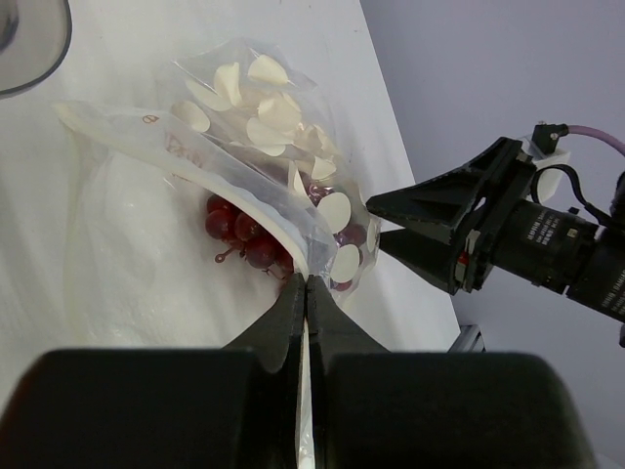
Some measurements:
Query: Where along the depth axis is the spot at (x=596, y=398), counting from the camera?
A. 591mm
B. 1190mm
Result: A
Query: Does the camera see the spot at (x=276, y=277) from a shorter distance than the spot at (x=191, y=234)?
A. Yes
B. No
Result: B
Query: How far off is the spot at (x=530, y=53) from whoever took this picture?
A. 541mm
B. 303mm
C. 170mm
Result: A
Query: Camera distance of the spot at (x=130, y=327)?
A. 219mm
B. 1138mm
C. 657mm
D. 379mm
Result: A
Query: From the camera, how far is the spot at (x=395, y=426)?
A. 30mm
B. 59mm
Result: A
